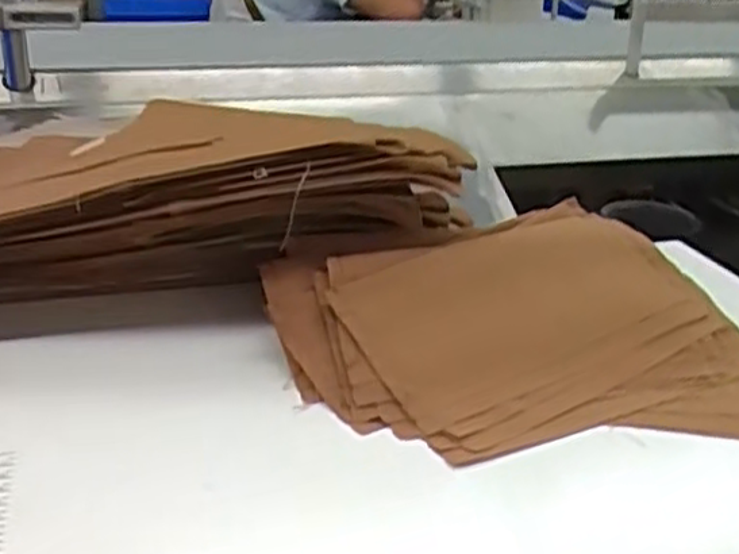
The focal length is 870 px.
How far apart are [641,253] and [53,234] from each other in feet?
1.18

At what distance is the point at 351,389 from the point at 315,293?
0.08 meters

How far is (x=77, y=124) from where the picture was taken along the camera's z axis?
2.728 ft

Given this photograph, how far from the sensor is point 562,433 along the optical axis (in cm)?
44.8

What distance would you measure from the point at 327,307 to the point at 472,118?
0.57 m

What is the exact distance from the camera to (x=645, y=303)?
51.9cm

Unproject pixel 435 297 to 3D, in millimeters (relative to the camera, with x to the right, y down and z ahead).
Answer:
(38, 12, 498)

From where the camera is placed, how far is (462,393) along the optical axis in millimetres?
458

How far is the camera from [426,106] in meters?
1.02

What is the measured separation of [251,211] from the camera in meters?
0.54

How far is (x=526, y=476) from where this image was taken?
0.43 metres

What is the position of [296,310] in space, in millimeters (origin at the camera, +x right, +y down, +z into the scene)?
(-43, 19, 511)

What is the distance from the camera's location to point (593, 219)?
0.58 meters

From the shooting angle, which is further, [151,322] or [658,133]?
[658,133]

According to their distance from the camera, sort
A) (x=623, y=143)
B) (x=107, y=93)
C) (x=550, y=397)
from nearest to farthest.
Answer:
(x=550, y=397) → (x=107, y=93) → (x=623, y=143)

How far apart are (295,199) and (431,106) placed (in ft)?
1.75

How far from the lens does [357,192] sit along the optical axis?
0.53m

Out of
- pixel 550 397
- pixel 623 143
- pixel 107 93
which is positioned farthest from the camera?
pixel 623 143

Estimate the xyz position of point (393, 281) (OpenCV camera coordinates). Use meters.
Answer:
(0.014, 0.003, 0.508)

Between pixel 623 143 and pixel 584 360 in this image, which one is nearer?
pixel 584 360

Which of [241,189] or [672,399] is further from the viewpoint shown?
[241,189]

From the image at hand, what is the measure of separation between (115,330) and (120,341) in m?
0.02

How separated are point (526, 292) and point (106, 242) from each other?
251mm
